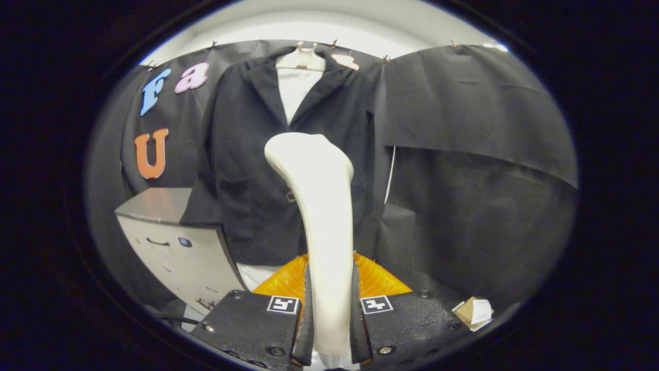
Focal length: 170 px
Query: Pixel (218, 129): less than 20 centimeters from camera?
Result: no
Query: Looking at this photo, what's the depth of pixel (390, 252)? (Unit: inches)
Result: Pixel (390, 252) sits about 35.1 inches away.
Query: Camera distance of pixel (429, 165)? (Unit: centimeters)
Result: Depth: 71.2 centimeters.
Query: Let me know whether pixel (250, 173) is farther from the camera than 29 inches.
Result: no
